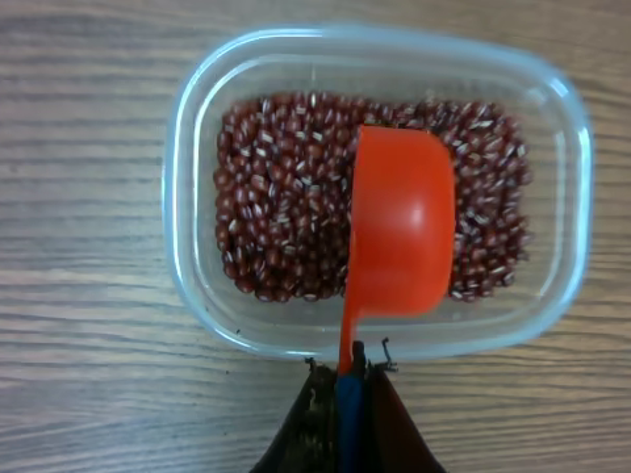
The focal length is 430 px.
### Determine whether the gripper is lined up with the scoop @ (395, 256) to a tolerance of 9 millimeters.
nope

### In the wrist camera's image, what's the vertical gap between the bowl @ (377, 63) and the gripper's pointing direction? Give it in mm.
up: 63 millimeters

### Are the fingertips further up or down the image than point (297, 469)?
up

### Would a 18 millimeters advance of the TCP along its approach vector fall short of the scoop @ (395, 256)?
yep

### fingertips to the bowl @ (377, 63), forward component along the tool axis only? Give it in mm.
~96 millimeters

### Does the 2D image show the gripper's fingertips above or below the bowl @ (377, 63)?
below

